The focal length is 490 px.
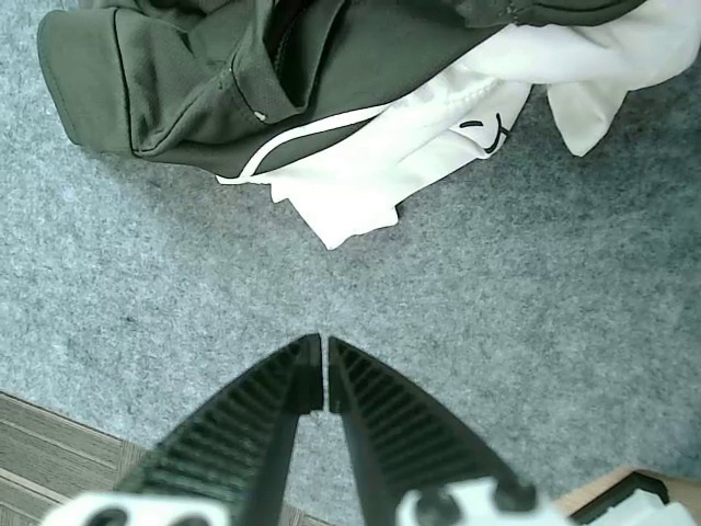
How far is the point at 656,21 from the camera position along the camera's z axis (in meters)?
0.177

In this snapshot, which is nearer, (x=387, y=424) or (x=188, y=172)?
(x=387, y=424)

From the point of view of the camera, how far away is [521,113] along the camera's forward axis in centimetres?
22.3

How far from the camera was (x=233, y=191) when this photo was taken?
0.860 ft

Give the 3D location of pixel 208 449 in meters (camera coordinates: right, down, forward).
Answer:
(-0.026, 0.034, 0.091)

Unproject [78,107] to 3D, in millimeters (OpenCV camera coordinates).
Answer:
(-124, -71, 227)

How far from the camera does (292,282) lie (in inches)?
10.33

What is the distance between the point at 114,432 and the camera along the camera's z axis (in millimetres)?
306

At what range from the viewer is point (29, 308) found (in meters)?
0.306

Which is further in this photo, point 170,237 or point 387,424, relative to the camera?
point 170,237

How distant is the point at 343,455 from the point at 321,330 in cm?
7.1

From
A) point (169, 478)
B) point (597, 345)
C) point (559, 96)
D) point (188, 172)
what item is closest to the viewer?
point (169, 478)

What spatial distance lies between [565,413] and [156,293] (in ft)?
0.742

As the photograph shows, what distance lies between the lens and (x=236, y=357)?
0.913ft

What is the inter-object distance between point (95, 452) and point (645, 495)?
1242 mm

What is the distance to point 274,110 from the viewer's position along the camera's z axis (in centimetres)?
19.9

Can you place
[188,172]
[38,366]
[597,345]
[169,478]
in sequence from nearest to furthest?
[169,478] < [597,345] < [188,172] < [38,366]

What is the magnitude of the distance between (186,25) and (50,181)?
5.16 inches

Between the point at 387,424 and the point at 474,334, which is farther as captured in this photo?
the point at 474,334

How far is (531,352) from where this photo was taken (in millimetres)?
239

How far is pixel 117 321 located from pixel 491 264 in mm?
215

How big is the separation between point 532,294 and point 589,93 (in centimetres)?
9.0

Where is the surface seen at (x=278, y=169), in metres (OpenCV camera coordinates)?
(-0.030, -0.041, 0.215)
